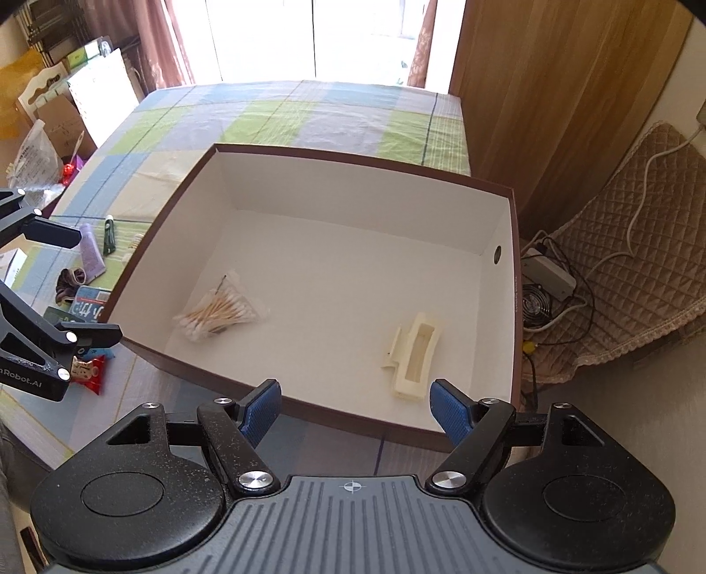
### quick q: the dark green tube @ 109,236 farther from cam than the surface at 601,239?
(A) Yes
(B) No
B

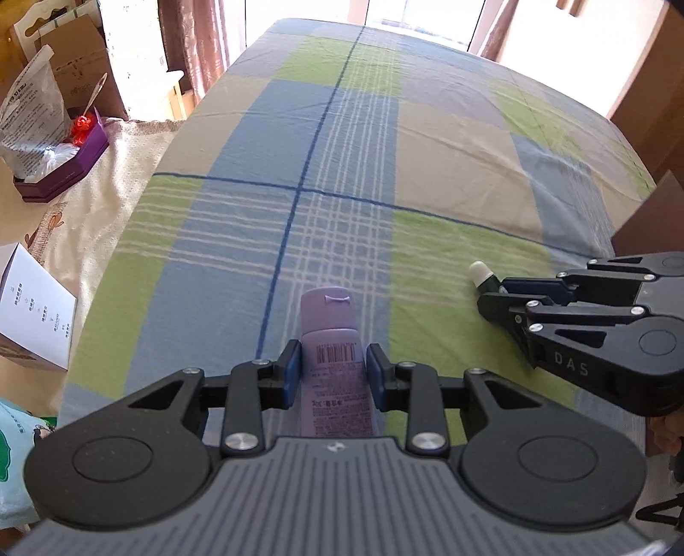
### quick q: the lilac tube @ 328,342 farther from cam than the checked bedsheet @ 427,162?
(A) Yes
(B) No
B

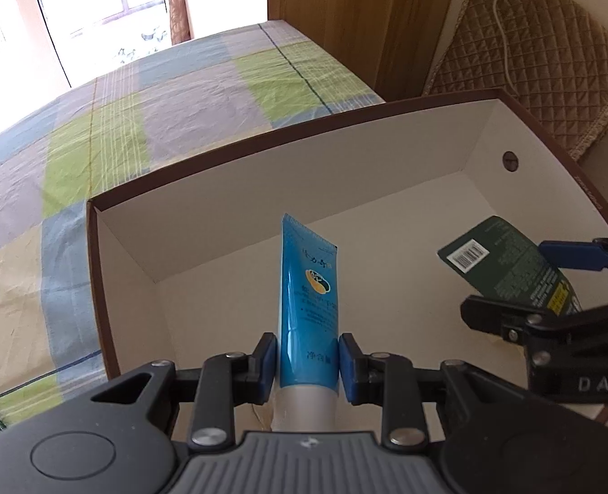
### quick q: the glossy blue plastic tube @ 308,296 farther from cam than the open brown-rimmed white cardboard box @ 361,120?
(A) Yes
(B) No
B

